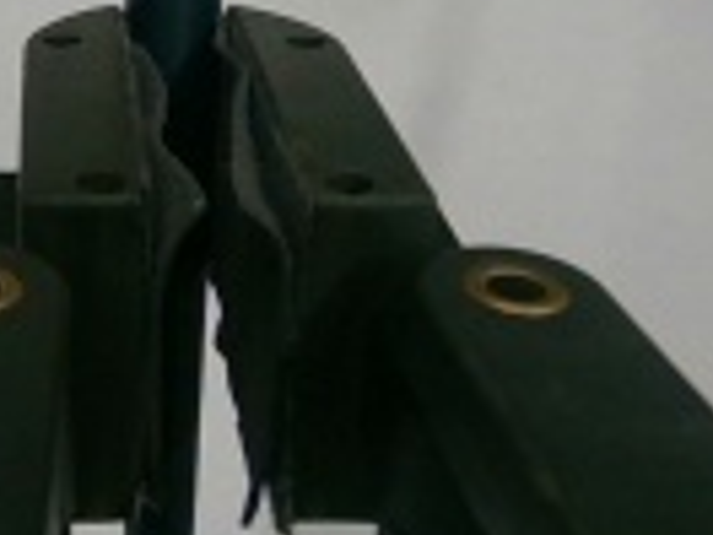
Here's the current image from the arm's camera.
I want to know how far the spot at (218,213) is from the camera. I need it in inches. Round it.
4 in

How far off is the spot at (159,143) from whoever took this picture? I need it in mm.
91 mm

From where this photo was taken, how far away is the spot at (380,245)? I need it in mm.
82 mm

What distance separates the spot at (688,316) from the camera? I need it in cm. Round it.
25 cm

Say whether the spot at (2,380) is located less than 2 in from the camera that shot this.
no

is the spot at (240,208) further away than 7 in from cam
no

